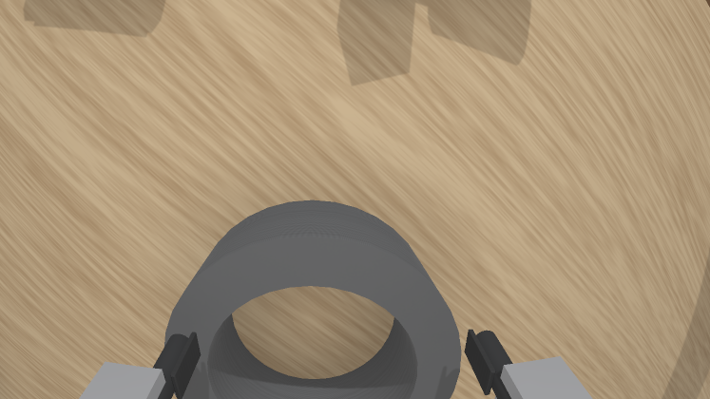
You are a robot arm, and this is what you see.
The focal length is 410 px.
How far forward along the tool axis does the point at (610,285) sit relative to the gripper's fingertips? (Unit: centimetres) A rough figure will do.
~6 centimetres

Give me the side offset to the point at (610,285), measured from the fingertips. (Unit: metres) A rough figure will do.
0.16 metres right

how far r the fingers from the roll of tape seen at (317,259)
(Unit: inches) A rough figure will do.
~1 inch

